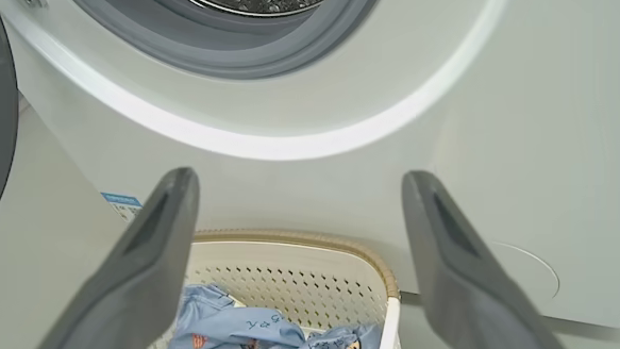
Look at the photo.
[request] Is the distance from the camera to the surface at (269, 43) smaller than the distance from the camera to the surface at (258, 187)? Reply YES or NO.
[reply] YES
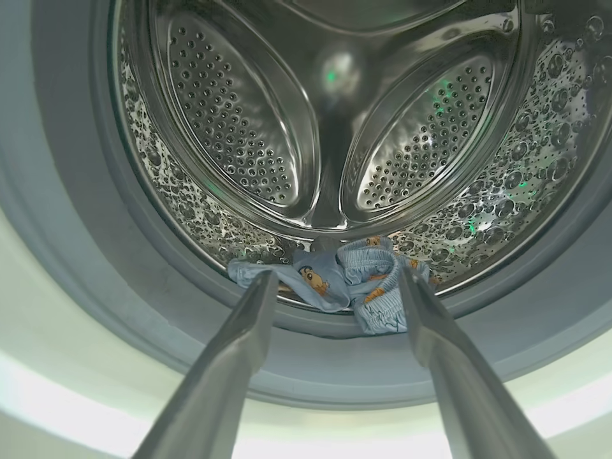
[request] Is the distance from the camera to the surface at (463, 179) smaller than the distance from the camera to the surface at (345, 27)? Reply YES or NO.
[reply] NO
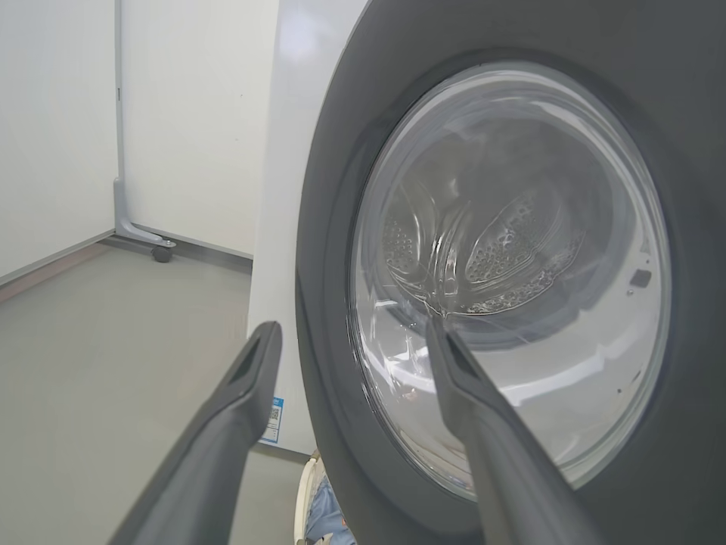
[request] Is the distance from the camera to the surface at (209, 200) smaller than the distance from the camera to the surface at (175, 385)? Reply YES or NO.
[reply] NO
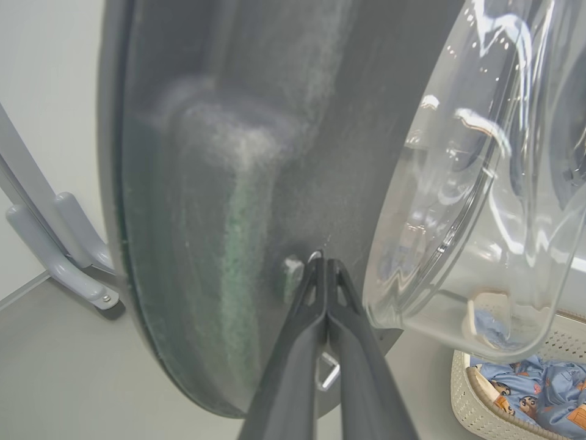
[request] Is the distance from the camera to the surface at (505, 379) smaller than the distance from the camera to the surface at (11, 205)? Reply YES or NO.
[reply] YES
